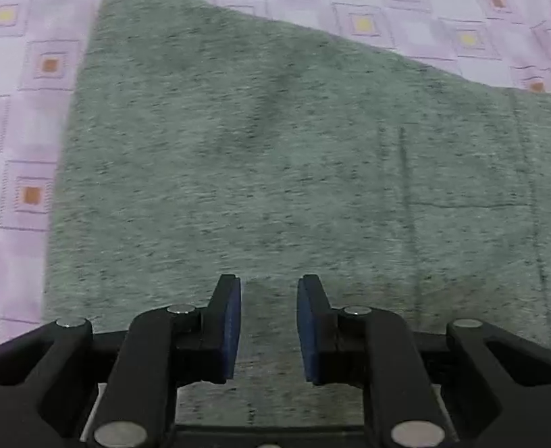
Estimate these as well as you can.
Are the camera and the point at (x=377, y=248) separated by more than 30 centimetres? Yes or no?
No
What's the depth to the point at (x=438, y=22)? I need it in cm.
Its depth is about 26.8 centimetres.
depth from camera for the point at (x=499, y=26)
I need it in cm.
Close to 27.7 centimetres.
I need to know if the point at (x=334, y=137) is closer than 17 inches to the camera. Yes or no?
Yes
